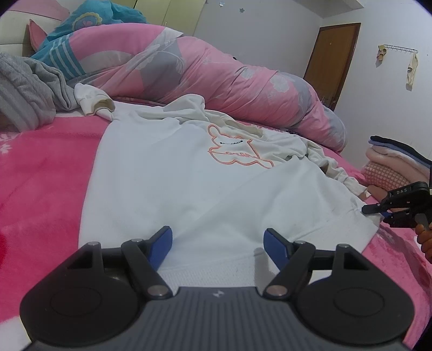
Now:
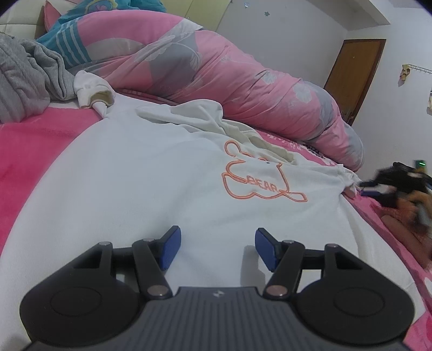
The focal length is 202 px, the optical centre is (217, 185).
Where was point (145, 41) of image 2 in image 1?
[133, 51]
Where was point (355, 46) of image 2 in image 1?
[331, 33]
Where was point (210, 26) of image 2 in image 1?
[188, 28]
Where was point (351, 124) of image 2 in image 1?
[333, 108]
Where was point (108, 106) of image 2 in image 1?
[111, 111]
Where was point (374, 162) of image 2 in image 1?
[359, 142]
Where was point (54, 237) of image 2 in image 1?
[98, 198]
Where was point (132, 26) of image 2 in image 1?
[120, 39]
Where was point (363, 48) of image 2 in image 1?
[339, 34]
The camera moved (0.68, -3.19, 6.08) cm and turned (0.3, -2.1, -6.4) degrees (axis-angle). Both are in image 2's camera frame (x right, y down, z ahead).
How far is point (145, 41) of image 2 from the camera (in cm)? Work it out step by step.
Same point in image 1: (133, 51)
Lens distortion: too large to triangulate
Depth by eye ≈ 40.9 cm
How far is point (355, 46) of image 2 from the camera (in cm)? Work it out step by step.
Same point in image 1: (331, 33)
Lens distortion: too large to triangulate
Depth by eye ≈ 167.4 cm
